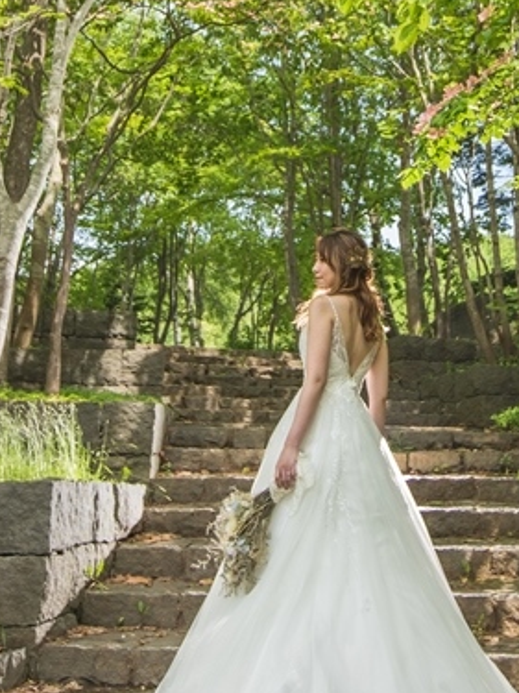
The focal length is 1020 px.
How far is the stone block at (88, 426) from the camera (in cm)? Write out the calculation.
Edge pixels: (85, 402), (99, 450)
Physical size ≈ 40.5 cm
Apparent size = √((99 − 85)² + (450 − 402)²) = 50 px
Depth = focal length × physical size ÷ apparent size = 1020 × 40.5 ÷ 50 = 826.2 cm
